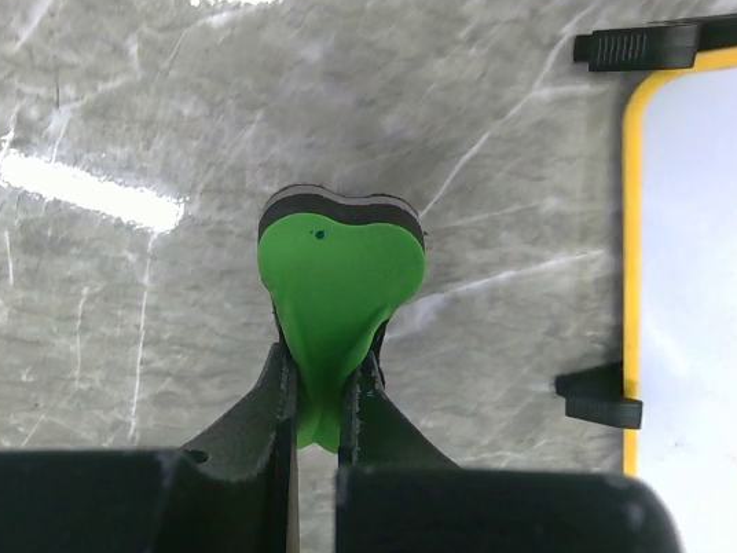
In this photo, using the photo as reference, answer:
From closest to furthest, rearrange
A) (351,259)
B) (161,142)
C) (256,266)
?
(351,259)
(161,142)
(256,266)

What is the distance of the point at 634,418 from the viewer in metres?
0.240

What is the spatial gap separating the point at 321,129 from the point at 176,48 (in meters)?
0.053

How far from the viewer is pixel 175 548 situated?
0.114 ft

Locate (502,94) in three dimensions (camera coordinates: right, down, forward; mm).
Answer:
(49, -67, 201)

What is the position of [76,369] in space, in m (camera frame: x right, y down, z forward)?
(-0.116, 0.037, 0.209)

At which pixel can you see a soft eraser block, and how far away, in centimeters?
[336,271], 11.7 centimeters

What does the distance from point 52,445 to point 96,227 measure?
0.330 ft

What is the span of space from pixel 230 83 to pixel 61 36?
2.06 inches

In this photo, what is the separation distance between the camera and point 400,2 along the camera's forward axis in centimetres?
18.2

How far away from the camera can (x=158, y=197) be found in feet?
0.624

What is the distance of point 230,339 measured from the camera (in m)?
0.217

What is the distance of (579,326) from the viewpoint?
9.82 inches

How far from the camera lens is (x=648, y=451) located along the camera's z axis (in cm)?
24.9

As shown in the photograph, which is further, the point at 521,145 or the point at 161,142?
the point at 521,145

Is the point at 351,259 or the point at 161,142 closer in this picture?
the point at 351,259

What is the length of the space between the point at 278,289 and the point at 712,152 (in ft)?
0.552

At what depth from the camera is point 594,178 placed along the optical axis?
0.222 meters
